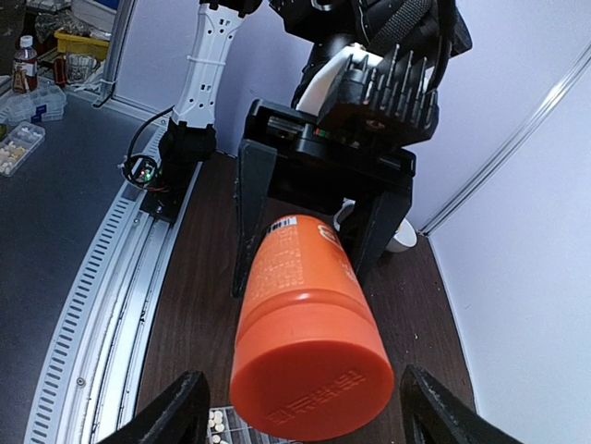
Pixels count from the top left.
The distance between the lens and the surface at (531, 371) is 50.7cm.
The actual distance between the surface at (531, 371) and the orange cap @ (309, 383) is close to 72.8cm.
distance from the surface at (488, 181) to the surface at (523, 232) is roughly 21.3cm
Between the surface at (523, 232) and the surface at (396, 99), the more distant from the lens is the surface at (523, 232).
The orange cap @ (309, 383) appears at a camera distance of 7.9cm.
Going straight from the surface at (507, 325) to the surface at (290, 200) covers 70.7cm.
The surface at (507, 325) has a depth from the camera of 61.6cm.
